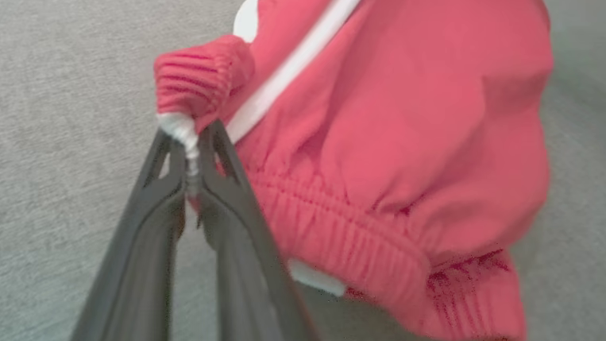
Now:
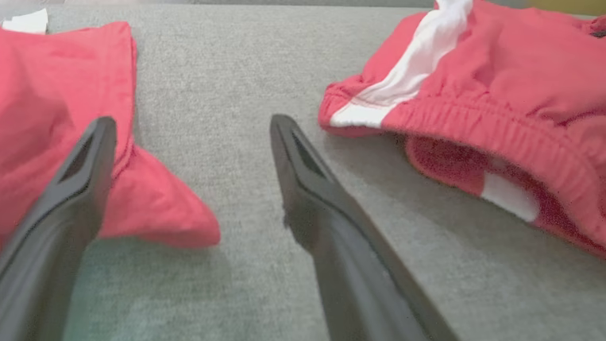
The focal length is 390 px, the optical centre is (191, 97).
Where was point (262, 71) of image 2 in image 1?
[28, 113]
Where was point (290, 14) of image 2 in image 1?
out of view
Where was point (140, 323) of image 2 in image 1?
out of view
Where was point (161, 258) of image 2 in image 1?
out of view
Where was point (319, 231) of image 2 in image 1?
on the gripper
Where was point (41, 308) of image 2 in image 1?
on the gripper
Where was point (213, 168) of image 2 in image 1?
out of view
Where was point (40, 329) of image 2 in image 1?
on the gripper
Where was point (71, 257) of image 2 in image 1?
on the gripper
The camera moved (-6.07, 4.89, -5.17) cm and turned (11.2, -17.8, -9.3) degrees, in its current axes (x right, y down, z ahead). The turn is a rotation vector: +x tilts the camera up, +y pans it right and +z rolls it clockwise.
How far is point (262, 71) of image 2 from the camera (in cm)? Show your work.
Same point in image 1: (28, 113)
Lens distortion: small
Without the rotation = (28, 113) rotated by (-11.2, 17.8, 9.3) degrees = (149, 171)
Disparity in x = 149 - 262 = -113 px
Pixels from centre = 149 - 191 = -42 px
Depth = (focal length * move right - pixels from centre * move ahead) / disparity = (390 * (-6.07) - (-42) * (-5.17)) / (-113) = (-2367.3 - 217.14) / (-113) = -2584.44 / (-113) = 22.9 cm
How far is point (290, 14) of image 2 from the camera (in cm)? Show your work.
Same point in image 1: out of view, so can't triangulate
Depth: about 31.0 cm
